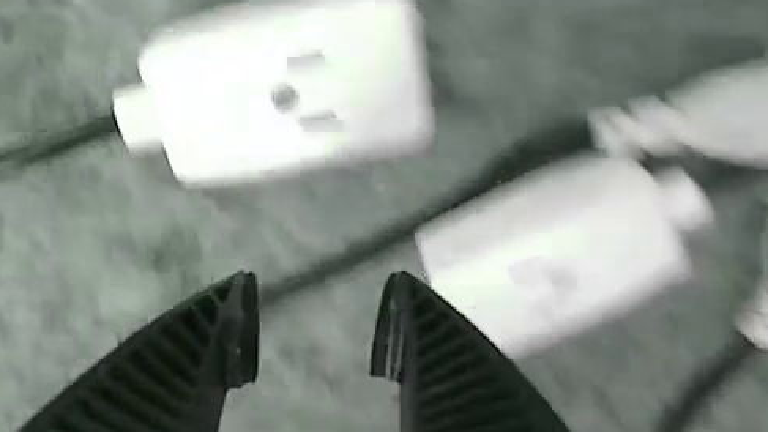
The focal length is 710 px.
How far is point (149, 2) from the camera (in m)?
0.15
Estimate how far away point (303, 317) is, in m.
0.19
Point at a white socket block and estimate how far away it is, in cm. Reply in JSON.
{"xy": [557, 253], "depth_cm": 15.1}
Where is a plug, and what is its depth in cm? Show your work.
Location: (284, 84)
Edge pixels: (114, 112), (424, 58)
Size in pixels = sqrt((424 - 114)^2 + (112 - 58)^2) = 315 px
True size ≈ 6.1 cm
Depth = focal length * true size / size in pixels = 710 * 6.1 / 315 = 13.7 cm
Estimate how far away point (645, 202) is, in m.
0.15
